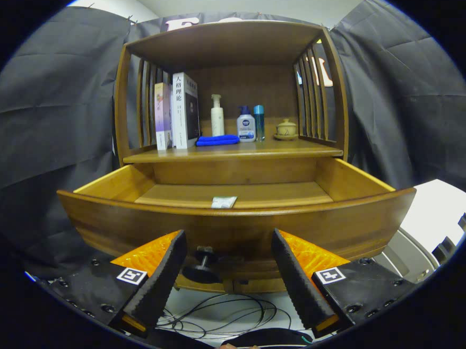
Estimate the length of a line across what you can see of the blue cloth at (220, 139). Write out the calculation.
Real size: about 13.3 cm
Edge pixels: (196, 141), (238, 139)
Size in the image = sqrt((238 - 196)^2 + (141 - 139)^2) = 42 px
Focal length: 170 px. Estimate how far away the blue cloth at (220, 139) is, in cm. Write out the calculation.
Depth = focal length * real size / size in the image = 170 * 13.3 / 42 = 53.8 cm
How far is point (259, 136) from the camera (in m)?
0.590
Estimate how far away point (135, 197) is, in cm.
39.0
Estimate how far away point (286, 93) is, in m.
0.630
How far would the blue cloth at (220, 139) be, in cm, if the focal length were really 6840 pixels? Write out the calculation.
Depth = focal length * real size / size in the image = 6840 * 13.3 / 42 = 2166.0 cm
